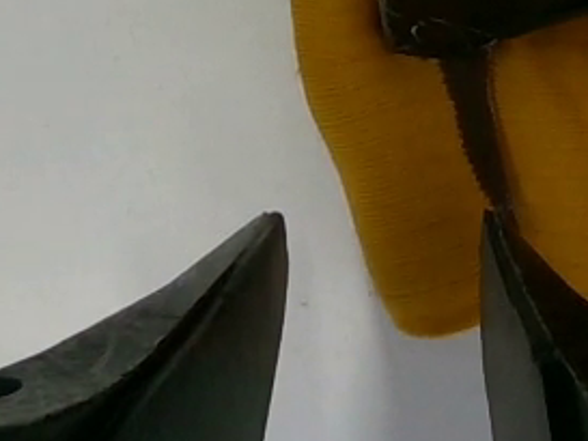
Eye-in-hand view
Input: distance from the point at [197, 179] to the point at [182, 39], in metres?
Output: Somewhere around 0.032 m.
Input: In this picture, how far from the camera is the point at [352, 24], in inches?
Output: I'd estimate 6.0 in.
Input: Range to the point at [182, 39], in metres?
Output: That's 0.184 m.
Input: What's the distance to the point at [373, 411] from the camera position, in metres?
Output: Approximately 0.209 m.
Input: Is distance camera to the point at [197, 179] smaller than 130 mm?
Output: Nope
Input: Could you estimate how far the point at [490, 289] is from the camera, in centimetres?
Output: 13.1 cm from the camera.
